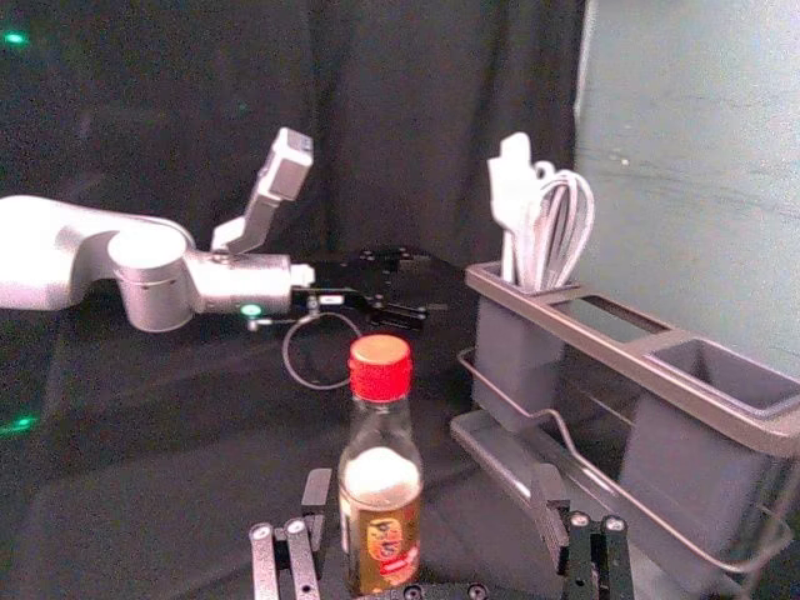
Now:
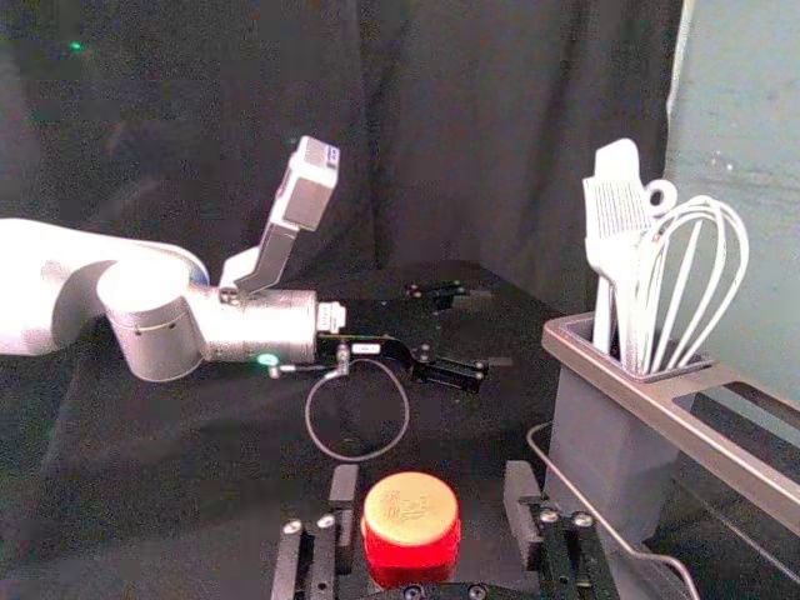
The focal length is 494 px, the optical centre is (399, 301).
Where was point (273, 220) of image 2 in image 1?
[260, 192]
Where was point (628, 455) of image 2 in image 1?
[526, 353]
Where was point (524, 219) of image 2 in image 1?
[458, 207]
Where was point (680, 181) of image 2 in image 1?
[588, 174]
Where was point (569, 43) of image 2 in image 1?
[492, 54]
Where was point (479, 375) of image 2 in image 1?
[422, 316]
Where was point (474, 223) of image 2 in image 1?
[415, 211]
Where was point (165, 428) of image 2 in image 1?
[155, 379]
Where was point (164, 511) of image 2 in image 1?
[167, 437]
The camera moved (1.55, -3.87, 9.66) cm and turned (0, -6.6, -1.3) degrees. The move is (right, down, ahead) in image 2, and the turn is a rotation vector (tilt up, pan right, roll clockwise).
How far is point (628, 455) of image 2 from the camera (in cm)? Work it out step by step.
In image 1: (526, 353)
Lens distortion: small
Without the rotation = (526, 353) rotated by (0, 6.6, 1.3) degrees = (588, 359)
Disparity in y = 359 - 455 = -96 px
Pixels from centre = 359 - 301 = 58 px
Depth = (focal length × move down - pixels from centre × move ahead) / disparity = (494 × (-3.87) - 58 × 9.66) / (-96) = (-1911.78 - 560.28) / (-96) = -2472.06 / (-96) = 25.8 cm
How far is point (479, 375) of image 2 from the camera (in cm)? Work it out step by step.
In image 1: (422, 316)
Lens distortion: small
Without the rotation = (422, 316) rotated by (0, 6.6, 1.3) degrees = (479, 317)
Disparity in y = 317 - 375 = -58 px
Pixels from centre = 317 - 301 = 16 px
Depth = (focal length × move down - pixels from centre × move ahead) / disparity = (494 × (-3.87) - 16 × 9.66) / (-58) = (-1911.78 - 154.56) / (-58) = -2066.34 / (-58) = 35.6 cm
